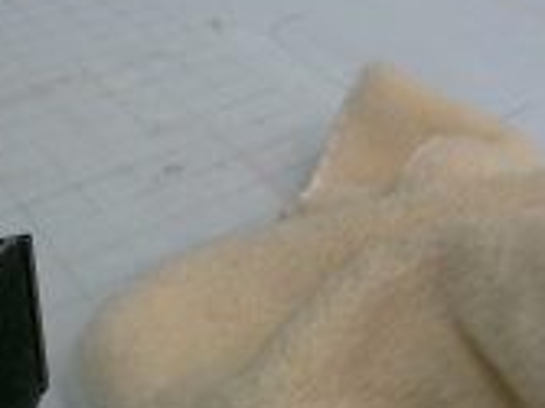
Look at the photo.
**Tell me the distance from the camera to pixel column 491, row 14. [inches] Answer in JSON.**
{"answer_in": 17.8}

**Quick one: depth of the crumpled towel seen at column 471, row 344? [inches] Answer in JSON.**
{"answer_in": 6.8}

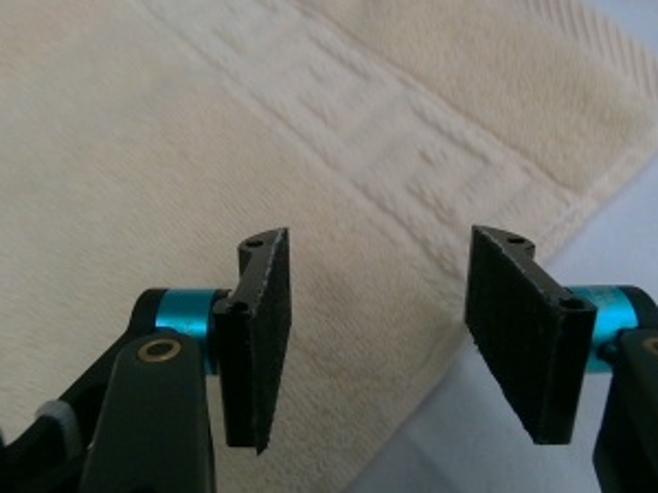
**Tell me the distance from the camera to the towel seen at column 64, row 161. [inches] Answer in JSON.**
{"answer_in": 5.8}

**Quick one: depth of pixel column 112, row 51? [inches] Answer in JSON.**
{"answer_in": 6.7}

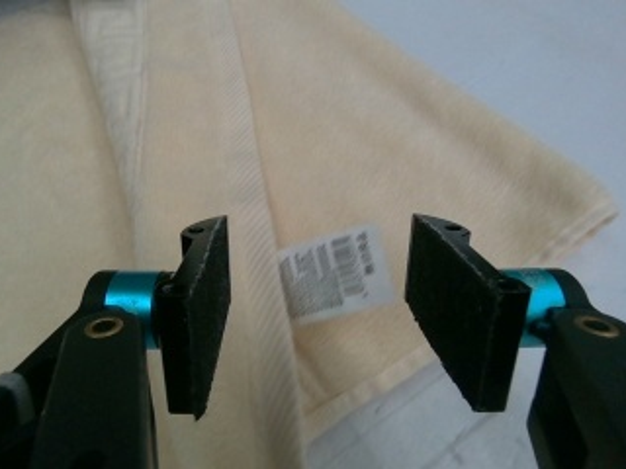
**Tell me the distance from the camera to pixel column 542, row 253. [inches] Answer in JSON.**
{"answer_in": 7.5}

**Quick one: depth of the white label seen at column 335, row 272? [inches] Answer in JSON.**
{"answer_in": 7.0}

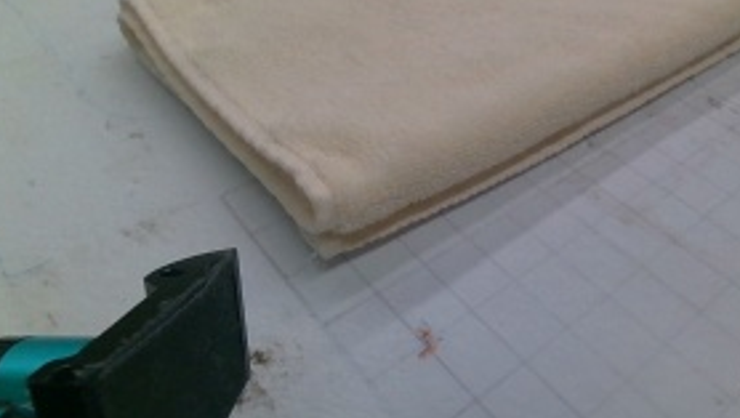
**Tell me the distance from the camera to the towel seen at column 477, row 54. [inches] Answer in JSON.**
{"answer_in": 9.5}

**Quick one: depth of pixel column 240, row 158? [inches] Answer in JSON.**
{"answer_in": 8.3}

